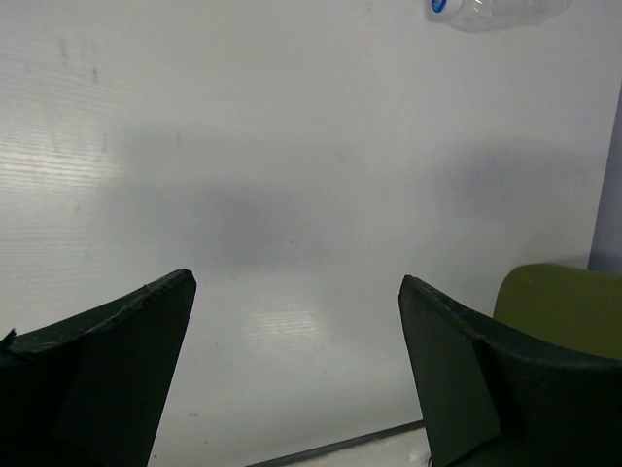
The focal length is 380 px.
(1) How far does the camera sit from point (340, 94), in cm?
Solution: 43
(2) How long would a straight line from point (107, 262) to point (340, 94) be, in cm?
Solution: 30
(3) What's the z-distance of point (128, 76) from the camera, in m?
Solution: 0.34
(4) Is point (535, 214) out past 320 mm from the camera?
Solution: yes
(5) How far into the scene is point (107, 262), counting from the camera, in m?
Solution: 0.36
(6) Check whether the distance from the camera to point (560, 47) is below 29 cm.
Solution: no
